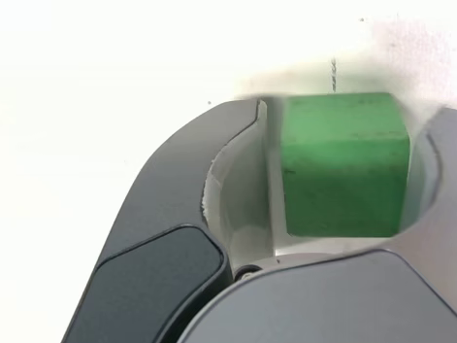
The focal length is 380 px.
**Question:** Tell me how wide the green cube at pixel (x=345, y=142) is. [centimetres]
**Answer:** Side to side, the width of the green cube at pixel (x=345, y=142) is about 3.8 cm.

